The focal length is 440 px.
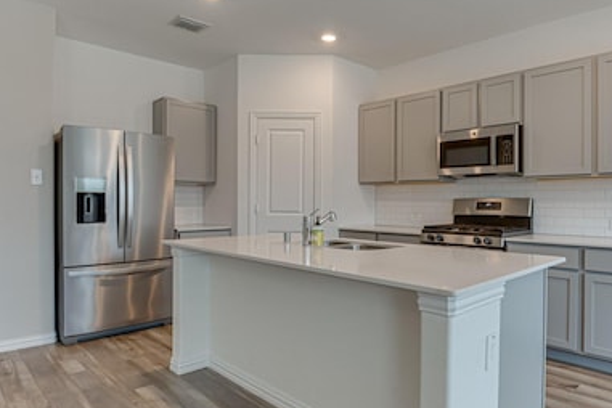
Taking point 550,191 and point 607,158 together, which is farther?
point 550,191

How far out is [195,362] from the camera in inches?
119

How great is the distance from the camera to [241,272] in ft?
9.12

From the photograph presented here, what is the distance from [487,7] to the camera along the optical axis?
11.1 ft

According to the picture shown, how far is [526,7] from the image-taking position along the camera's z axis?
336cm

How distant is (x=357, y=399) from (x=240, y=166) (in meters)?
3.02

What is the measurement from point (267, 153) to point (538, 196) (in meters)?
2.63

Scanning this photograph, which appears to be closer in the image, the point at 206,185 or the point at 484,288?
the point at 484,288

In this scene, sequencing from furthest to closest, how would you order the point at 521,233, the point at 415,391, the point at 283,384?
the point at 521,233
the point at 283,384
the point at 415,391

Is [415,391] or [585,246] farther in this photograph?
[585,246]

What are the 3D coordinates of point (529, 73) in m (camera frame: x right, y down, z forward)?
(1.82, -1.06, 3.46)

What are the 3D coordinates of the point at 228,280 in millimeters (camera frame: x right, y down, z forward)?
(-489, 496, 2905)

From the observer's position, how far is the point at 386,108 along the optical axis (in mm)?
4619

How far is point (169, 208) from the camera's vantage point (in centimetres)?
417

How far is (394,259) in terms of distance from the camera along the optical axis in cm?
205

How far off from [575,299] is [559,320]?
198mm

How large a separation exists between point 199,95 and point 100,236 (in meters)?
2.17

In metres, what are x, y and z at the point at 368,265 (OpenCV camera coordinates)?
(0.27, 0.26, 1.86)

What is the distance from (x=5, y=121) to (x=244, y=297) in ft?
7.77

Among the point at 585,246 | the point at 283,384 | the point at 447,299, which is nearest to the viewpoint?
the point at 447,299

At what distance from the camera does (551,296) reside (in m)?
3.06

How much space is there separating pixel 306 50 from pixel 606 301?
11.2ft

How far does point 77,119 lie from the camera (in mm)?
4433
